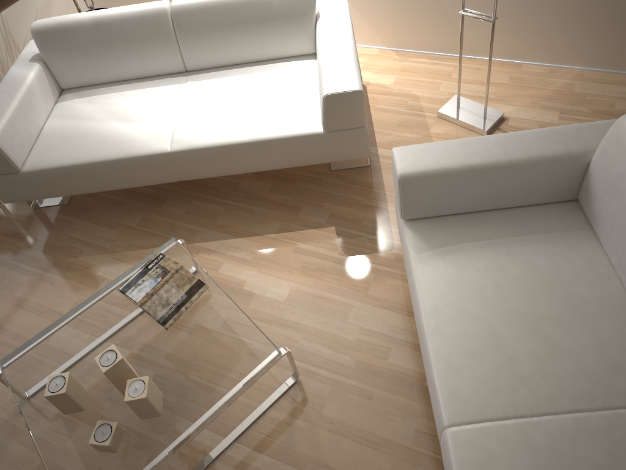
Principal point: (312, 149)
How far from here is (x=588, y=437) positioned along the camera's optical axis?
51.6 inches

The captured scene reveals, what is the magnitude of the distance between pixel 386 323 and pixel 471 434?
2.26 feet

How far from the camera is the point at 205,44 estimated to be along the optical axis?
271 centimetres

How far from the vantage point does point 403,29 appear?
326 cm

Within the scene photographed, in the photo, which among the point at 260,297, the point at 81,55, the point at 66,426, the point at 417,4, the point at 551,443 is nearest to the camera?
the point at 551,443

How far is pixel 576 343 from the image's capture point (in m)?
1.48

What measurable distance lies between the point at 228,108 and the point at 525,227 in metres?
1.40

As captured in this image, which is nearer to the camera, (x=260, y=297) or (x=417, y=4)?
(x=260, y=297)

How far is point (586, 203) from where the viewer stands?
177cm

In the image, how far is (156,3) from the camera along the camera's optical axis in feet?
8.76

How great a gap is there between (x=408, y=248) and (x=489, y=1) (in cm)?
172

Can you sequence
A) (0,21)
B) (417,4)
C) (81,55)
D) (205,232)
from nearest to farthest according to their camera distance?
(205,232) → (81,55) → (417,4) → (0,21)

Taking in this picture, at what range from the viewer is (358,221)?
7.94ft

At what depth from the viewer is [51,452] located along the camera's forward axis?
1.62 meters

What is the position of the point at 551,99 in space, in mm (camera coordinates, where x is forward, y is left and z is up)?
(2836, -1261, 264)

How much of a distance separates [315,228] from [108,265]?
37.8 inches

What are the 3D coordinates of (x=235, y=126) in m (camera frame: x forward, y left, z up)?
(2.42, 0.35, 0.10)

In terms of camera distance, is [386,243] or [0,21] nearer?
[386,243]

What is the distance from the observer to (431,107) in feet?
9.61

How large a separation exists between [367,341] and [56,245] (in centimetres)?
157

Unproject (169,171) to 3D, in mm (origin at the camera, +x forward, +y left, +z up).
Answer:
(2445, 655, -102)

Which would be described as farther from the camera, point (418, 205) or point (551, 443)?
point (418, 205)

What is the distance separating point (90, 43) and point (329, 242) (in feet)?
5.15
